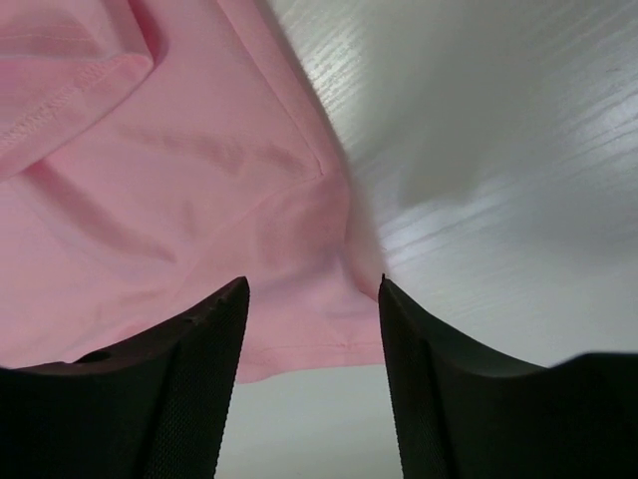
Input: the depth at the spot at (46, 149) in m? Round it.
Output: About 0.20 meters
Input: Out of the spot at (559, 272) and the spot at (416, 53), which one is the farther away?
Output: The spot at (559, 272)
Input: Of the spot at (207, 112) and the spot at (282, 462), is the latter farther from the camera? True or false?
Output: True
